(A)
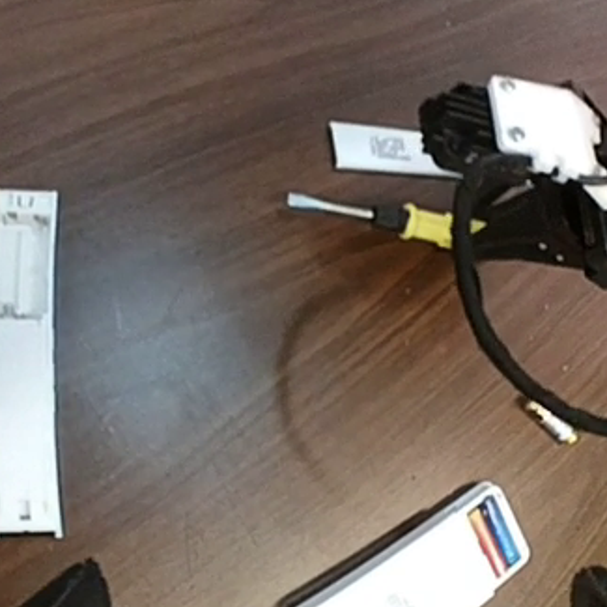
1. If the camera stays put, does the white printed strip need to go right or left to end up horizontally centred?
Right.
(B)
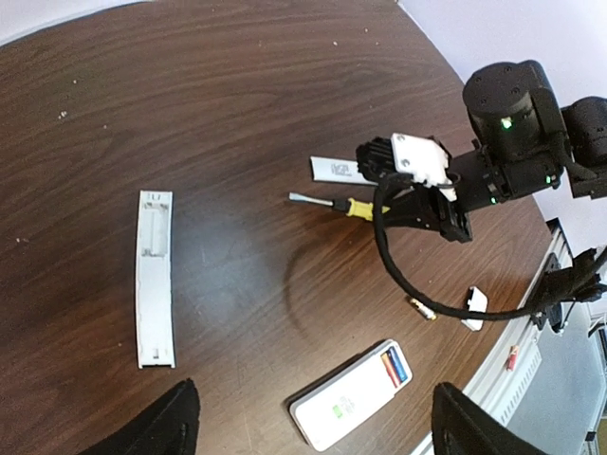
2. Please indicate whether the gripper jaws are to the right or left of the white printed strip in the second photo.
Right.
